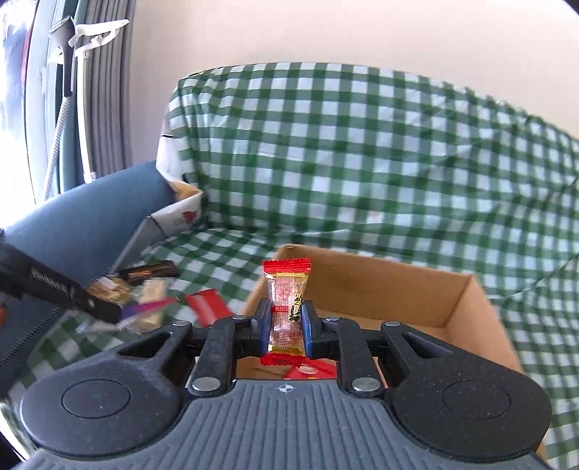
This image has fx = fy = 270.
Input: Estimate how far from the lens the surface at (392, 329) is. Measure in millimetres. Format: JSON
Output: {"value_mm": 85}
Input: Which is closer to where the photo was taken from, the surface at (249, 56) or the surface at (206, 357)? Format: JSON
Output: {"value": "surface at (206, 357)"}
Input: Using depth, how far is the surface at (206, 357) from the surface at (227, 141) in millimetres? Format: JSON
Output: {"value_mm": 569}
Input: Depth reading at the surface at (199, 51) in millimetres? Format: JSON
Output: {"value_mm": 704}
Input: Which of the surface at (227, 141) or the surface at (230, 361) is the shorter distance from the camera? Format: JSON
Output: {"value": "surface at (230, 361)"}
